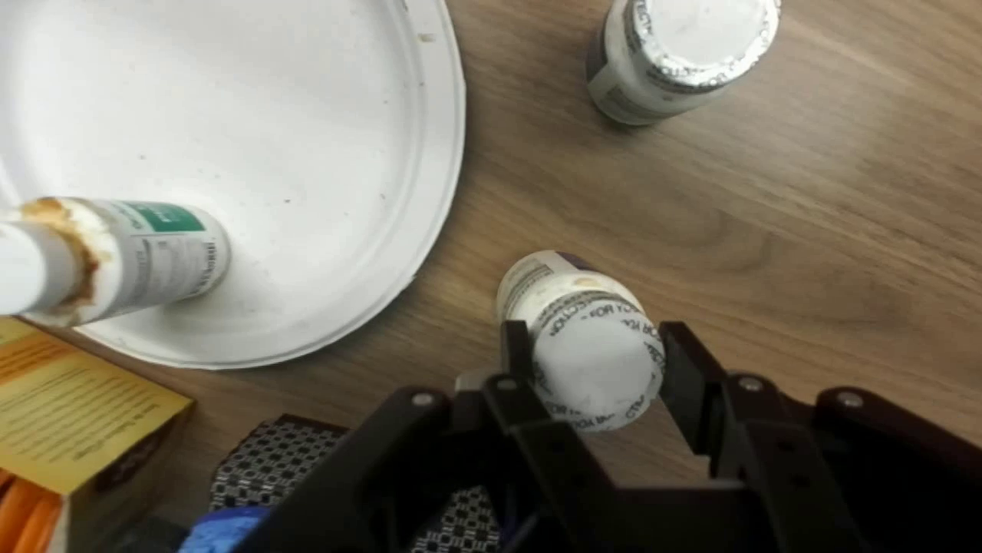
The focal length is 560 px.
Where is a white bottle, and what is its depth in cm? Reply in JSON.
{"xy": [103, 258], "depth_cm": 17.9}
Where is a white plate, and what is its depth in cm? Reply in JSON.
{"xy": [261, 110], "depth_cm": 24.2}
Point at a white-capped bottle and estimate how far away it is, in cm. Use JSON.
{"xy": [673, 48], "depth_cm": 15.4}
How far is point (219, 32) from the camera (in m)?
0.236
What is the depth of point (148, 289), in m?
0.199
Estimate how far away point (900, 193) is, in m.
0.241
